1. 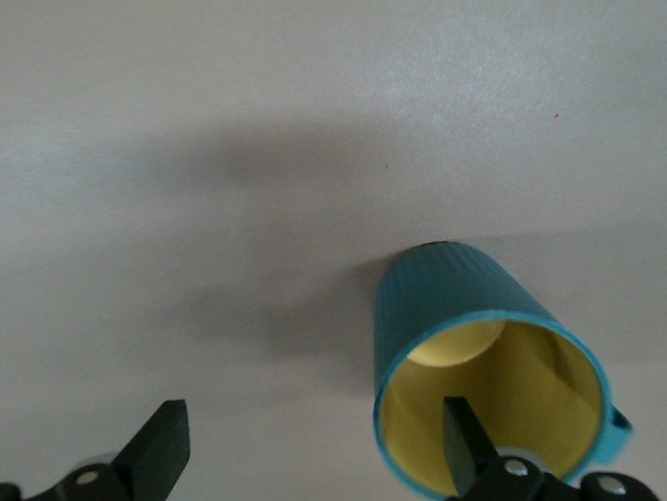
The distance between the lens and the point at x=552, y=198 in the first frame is 0.216 meters.
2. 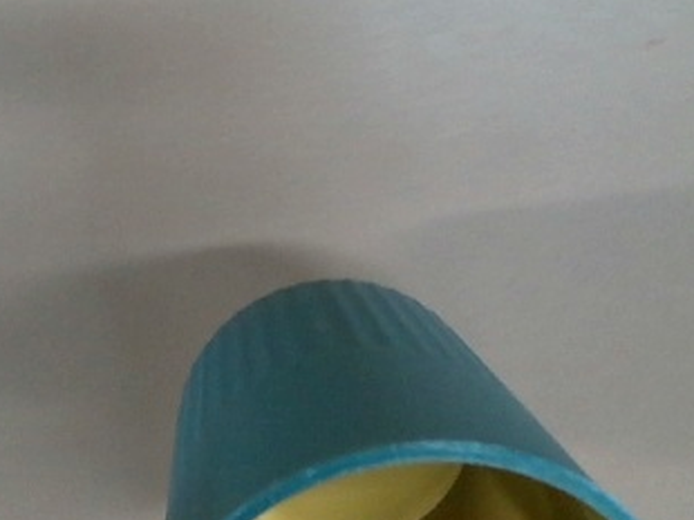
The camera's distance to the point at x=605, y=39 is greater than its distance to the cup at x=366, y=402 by 0.097 meters.
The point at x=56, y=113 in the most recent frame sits 0.239 meters from the camera.
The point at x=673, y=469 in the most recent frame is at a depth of 0.292 meters.
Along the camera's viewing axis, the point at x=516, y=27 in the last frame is 0.245 meters out.
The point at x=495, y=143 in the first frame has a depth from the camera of 0.210 meters.
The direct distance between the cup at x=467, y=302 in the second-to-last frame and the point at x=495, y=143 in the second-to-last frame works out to 0.095 meters.
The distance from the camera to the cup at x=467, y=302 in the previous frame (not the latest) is 0.156 meters.
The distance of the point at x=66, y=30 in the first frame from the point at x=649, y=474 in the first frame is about 0.404 meters.
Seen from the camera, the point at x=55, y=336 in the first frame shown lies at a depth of 0.261 meters.
